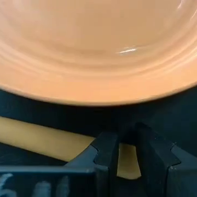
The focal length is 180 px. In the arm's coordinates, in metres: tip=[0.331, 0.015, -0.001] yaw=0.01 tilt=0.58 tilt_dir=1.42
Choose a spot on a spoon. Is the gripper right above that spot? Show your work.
Spoon: at (34, 138)
Where the gripper would land: (126, 131)
Gap right in the image ~ -0.056 m
Gap up in the image ~ -0.004 m
Image right, in the arm's axes = (cos(yaw), sin(yaw)) = (cos(0.01), sin(0.01)) = (1.000, 0.010)
Image up, in the arm's axes = (-sin(yaw), cos(yaw)) = (-0.010, 1.000)
Move = gap right * image right + gap up * image up = -0.056 * (1.000, 0.010) + (-0.004) * (-0.010, 1.000) = (-0.056, -0.005) m
Target = tip + move = (0.331, 0.015) + (-0.056, -0.005) = (0.275, 0.010) m
Length of the move = sqrt((-0.056)**2 + (-0.005)**2) = 0.056 m
Lined up (within 0.02 m)? 0.056 >= 0.02, so no
